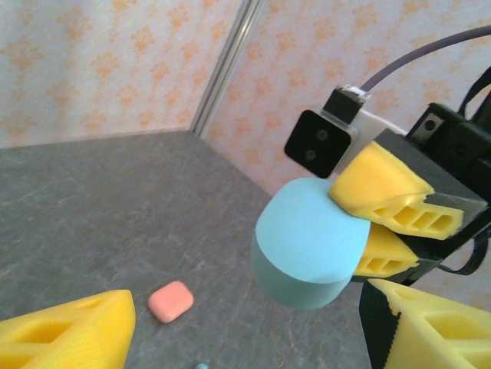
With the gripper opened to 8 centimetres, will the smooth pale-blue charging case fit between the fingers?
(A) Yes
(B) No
(A) Yes
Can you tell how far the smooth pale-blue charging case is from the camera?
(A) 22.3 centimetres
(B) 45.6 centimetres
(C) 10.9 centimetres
(C) 10.9 centimetres
